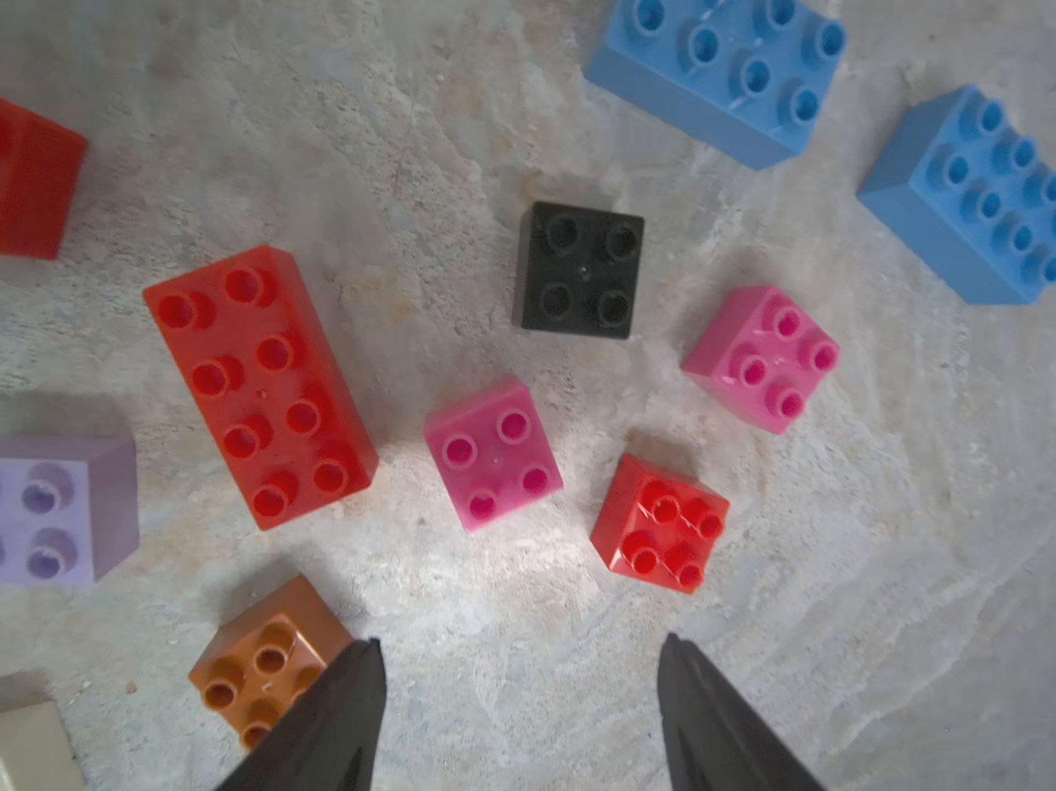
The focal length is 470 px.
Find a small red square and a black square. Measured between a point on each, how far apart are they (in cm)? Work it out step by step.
Small red square: at (658, 525), depth ≈ 14.4 cm
Black square: at (582, 268), depth ≈ 13.0 cm
Gap in the image plane ≈ 7.5 cm
Depth gap = 14.4 − 13.0 = 1.4 cm
Straight-line distance = √(gap in the image plane² + depth gap²) = √(7.5² + 1.4²) = 7.6 cm
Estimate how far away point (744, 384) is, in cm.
13.8
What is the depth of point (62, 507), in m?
0.114
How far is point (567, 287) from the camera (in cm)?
12.8
